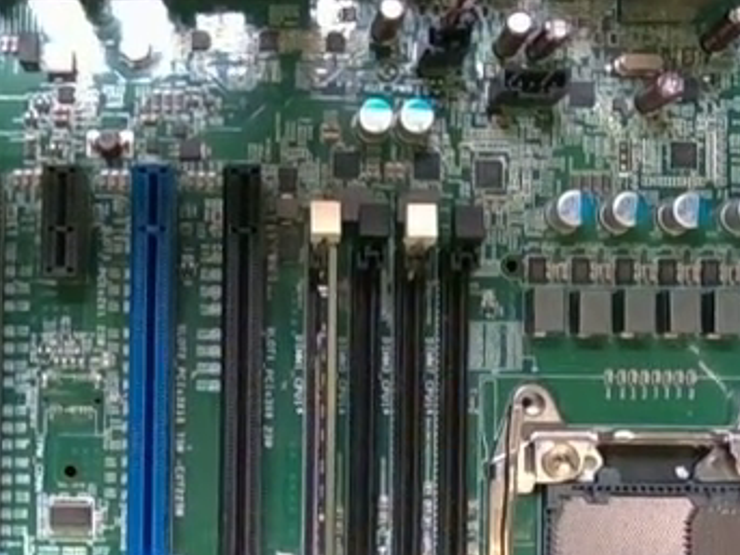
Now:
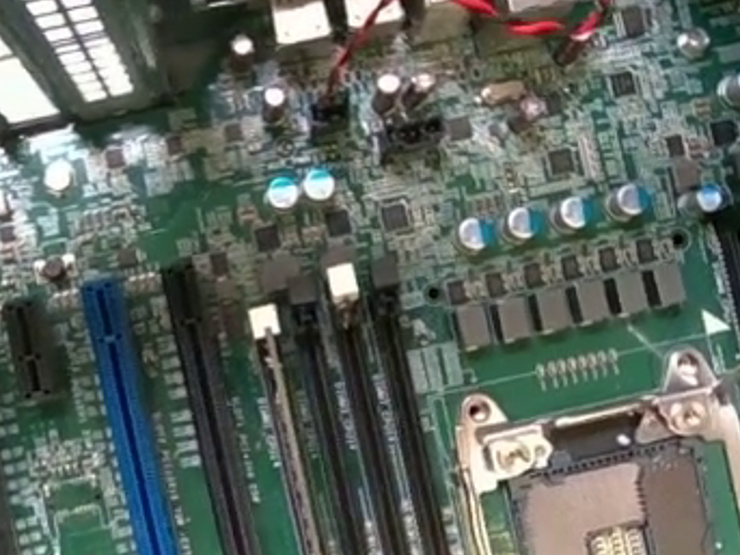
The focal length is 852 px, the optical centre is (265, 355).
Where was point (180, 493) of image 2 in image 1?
[187, 417]
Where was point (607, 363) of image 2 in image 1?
[683, 385]
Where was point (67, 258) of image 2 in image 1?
[126, 135]
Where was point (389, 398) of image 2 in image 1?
[438, 367]
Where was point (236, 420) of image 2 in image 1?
[267, 352]
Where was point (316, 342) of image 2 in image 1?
[374, 285]
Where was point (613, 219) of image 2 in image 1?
[726, 230]
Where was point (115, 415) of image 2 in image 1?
[138, 315]
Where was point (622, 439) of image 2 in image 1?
[680, 471]
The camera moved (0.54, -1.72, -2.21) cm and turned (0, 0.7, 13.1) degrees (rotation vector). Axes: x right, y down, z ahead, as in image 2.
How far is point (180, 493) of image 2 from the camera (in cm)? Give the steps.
Same point in image 1: (187, 417)
Lens distortion: small
With the camera's turn undone = (187, 417) rotated by (0, -0.7, -13.1) degrees = (193, 434)
Shift in y = 434 − 493 = -59 px
Pixels from centre = 434 − 355 = 79 px
Depth = (focal length × move down − pixels from centre × move ahead) / shift = (852 × (-1.72) − 79 × (-2.21)) / (-59) = (-1465.44 − (-174.59)) / (-59) = -1290.85 / (-59) = 21.9 cm
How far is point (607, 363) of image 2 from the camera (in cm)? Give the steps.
Same point in image 1: (683, 385)
Lens distortion: small
With the camera's turn undone = (683, 385) rotated by (0, -0.7, -13.1) degrees = (666, 291)
Shift in y = 291 − 363 = -72 px
Pixels from centre = 291 − 355 = -64 px
Depth = (focal length × move down − pixels from centre × move ahead) / shift = (852 × (-1.72) − (-64) × (-2.21)) / (-72) = (-1465.44 − 141.44) / (-72) = -1606.88 / (-72) = 22.3 cm
